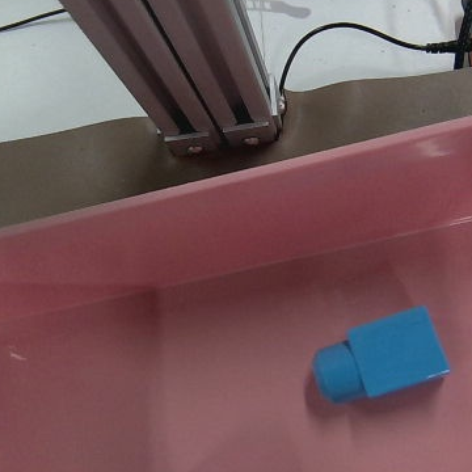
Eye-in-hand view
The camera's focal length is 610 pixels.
**Question:** Is the small blue block at (393, 353) thinner than 0.02 m in width?
**Answer:** no

**Question:** Tell me: right or left, which way does the small blue block at (393, 353) have to move to be centred across the width of the photo?
**Answer:** left

